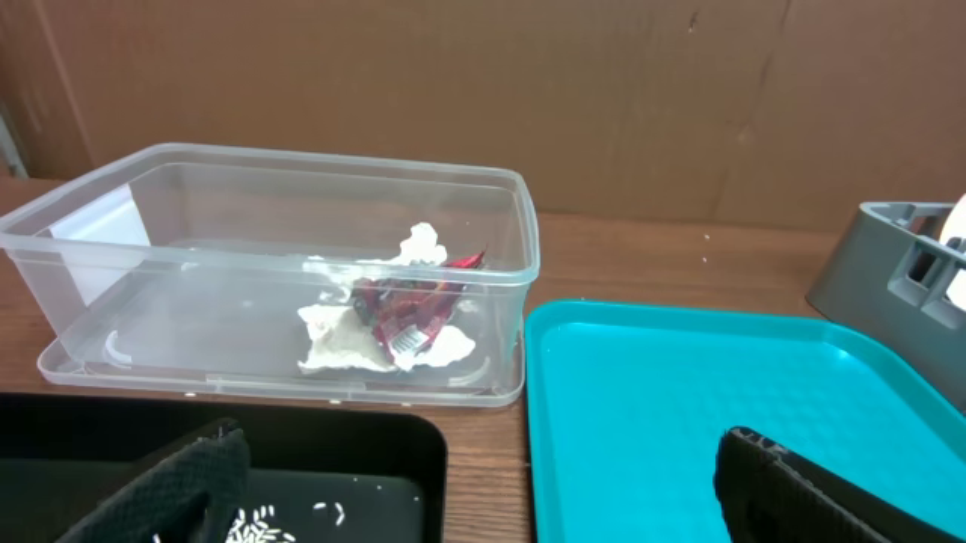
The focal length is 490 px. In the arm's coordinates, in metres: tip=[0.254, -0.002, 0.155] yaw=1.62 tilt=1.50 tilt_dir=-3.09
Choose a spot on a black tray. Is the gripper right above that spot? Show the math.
Black tray: at (356, 460)
Where the gripper would land: below the image
Error right in the image ~ -0.056 m
Error up in the image ~ 0.116 m
Image right, in the arm's axes = (cos(yaw), sin(yaw)) = (cos(1.62), sin(1.62)) = (-0.049, 0.999)
Image up, in the arm's axes = (-sin(yaw), cos(yaw)) = (-0.999, -0.049)
Move = error right * image right + error up * image up = -0.056 * (-0.049, 0.999) + 0.116 * (-0.999, -0.049) = (-0.113, -0.062) m
Goal = tip + move = (0.254, -0.002) + (-0.113, -0.062) = (0.141, -0.064) m
Distance to move = sqrt((-0.113)**2 + (-0.062)**2) = 0.129 m
Lined up (within 0.02 m)? 0.129 >= 0.02, so no
